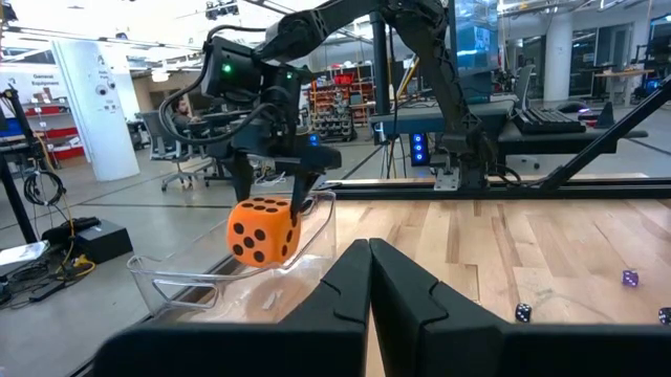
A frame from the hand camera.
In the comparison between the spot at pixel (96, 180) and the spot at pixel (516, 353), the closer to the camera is the spot at pixel (516, 353).
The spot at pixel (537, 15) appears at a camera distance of 14.2 ft.
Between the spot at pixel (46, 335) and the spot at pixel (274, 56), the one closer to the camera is the spot at pixel (274, 56).
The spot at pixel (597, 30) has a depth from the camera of 14.1 ft.
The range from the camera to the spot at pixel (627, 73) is 13.7 ft.
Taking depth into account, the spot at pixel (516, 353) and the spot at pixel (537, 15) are 18.1 ft apart.
